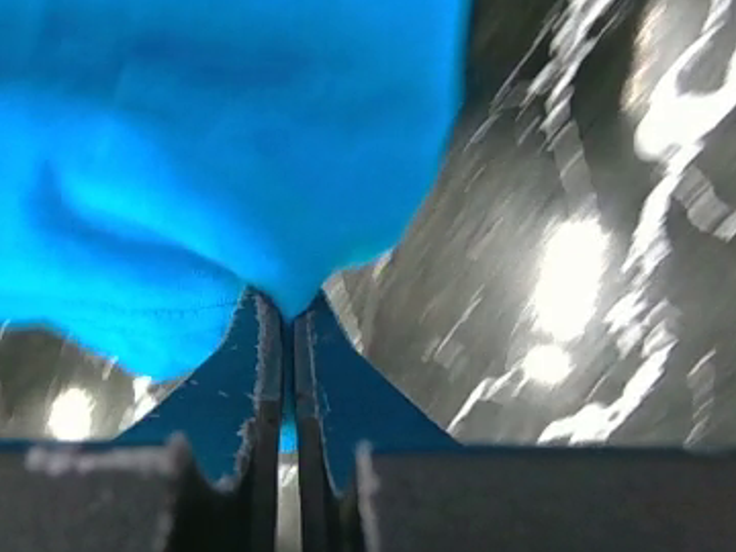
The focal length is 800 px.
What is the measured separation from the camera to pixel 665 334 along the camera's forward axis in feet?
0.820

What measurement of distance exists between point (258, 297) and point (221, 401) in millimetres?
47

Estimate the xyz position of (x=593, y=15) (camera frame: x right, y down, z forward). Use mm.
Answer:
(62, -72, 220)

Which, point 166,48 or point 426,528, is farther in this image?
point 166,48

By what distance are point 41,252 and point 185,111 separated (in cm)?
7.4

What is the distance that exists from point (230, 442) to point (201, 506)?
0.121 ft

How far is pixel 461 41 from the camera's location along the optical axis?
0.231 metres

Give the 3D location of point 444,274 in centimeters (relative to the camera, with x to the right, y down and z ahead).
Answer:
(2.4, -0.1, 26.0)

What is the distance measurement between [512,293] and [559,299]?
1.4 cm

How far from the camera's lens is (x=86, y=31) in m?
0.250

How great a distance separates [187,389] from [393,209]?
0.503ft

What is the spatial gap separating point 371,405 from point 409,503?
0.058m

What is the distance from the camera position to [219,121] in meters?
0.234

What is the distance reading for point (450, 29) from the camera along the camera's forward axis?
22.8 cm

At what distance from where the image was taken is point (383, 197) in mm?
241

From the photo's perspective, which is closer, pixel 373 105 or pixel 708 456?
pixel 708 456

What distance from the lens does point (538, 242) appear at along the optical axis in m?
0.249

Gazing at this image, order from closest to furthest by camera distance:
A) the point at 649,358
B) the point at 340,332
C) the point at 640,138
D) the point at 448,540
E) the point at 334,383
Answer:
the point at 448,540 < the point at 334,383 < the point at 340,332 < the point at 640,138 < the point at 649,358

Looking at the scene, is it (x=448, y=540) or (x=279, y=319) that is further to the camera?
(x=279, y=319)

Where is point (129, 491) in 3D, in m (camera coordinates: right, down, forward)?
(-0.010, 0.009, 0.033)

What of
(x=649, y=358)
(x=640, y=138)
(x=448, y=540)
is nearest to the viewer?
(x=448, y=540)

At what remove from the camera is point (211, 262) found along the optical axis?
0.553 ft

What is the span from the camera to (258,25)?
235 mm
